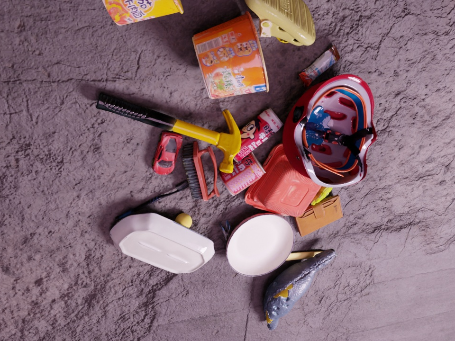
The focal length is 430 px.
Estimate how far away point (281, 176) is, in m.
1.020
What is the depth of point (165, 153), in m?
0.923
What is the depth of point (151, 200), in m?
0.996
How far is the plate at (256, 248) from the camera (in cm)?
114.7
